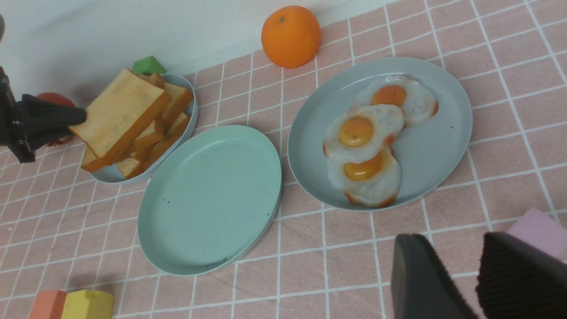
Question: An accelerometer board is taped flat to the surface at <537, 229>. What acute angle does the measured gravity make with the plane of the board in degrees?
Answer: 89 deg

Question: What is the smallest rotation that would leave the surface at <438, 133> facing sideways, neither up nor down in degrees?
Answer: 89 deg

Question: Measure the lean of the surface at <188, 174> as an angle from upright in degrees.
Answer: 88 deg

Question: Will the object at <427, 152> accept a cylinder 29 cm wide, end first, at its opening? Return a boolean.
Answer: false

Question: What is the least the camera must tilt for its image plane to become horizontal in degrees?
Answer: 41 deg

